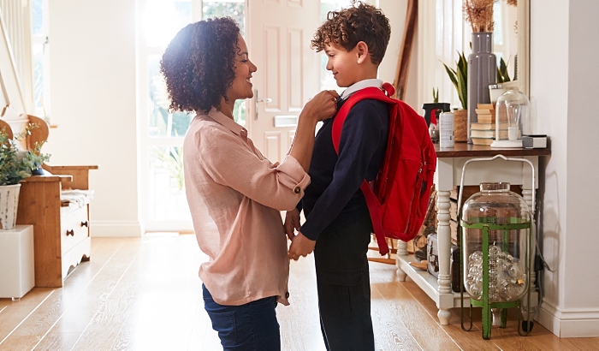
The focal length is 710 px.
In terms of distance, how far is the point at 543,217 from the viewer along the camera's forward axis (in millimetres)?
3408

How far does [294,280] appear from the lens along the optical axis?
443cm

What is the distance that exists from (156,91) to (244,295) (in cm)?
515

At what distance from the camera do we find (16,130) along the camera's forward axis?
498 cm

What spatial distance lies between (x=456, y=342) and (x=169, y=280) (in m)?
2.01

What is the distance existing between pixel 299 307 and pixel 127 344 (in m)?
0.97

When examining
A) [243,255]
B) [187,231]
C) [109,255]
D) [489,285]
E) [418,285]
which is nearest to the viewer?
[243,255]

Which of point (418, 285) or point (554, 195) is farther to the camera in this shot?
point (418, 285)

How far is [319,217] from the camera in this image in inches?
69.2

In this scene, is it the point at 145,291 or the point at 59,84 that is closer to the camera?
the point at 145,291

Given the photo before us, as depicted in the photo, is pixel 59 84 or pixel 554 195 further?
pixel 59 84

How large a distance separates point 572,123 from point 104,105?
425 centimetres

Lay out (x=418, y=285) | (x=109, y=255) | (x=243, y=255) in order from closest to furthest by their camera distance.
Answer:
1. (x=243, y=255)
2. (x=418, y=285)
3. (x=109, y=255)

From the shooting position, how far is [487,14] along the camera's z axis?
4.03 metres

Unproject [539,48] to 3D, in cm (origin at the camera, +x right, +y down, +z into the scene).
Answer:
(115, -61, 341)

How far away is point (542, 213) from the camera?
11.2 feet

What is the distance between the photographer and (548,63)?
3.32 metres

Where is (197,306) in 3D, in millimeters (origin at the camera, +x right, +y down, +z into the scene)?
(-551, 704, 3826)

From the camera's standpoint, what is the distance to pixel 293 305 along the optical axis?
12.5ft

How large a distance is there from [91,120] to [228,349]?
16.4 ft

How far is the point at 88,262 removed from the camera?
5.11 meters

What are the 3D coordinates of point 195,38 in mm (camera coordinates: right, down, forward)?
(-238, -313, 1627)

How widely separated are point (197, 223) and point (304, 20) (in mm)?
4853
